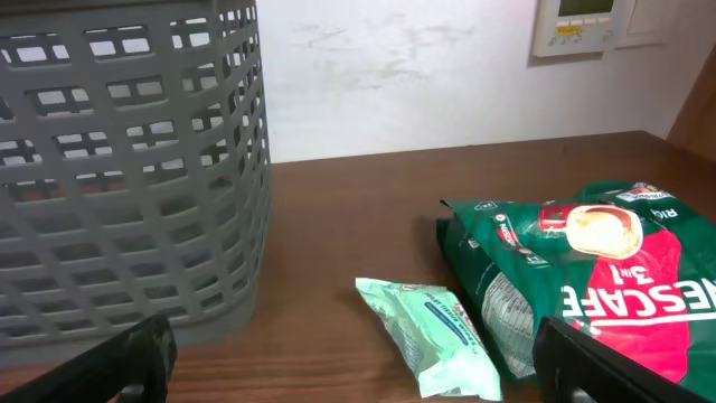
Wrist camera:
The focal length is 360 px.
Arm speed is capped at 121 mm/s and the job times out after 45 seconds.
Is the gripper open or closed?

Open

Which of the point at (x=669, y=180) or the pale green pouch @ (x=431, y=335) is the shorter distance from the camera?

The pale green pouch @ (x=431, y=335)

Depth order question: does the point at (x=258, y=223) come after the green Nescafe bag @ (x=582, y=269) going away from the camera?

Yep

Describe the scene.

A grey plastic basket with a pattern of holes stands on a brown wooden surface, with a small pale green packet and a larger dark green Nescafe bag to its right. Behind them is a white wall with a control panel mounted on it. Two black gripper fingers show at the bottom of the view.

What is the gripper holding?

Nothing

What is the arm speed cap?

The arm speed is capped at 121 mm/s.

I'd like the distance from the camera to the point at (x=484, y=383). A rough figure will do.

Roughly 224 mm

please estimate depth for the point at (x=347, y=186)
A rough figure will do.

Roughly 532 mm

